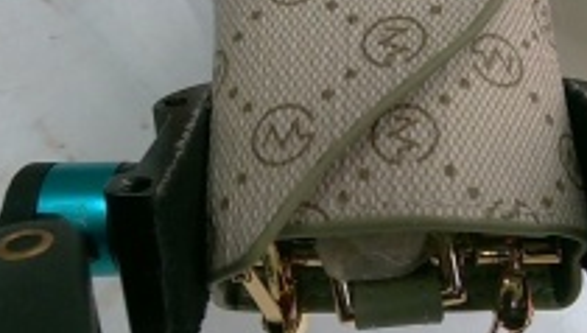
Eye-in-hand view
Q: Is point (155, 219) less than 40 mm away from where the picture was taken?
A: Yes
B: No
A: B
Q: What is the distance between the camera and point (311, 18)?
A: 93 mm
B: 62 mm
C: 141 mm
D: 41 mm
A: A
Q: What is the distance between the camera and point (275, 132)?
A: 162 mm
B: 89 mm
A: B
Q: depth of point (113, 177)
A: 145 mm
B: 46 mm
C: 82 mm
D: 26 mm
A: C
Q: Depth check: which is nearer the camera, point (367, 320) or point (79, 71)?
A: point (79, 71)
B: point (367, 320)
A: B
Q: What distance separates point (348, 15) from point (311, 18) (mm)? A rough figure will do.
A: 6 mm.
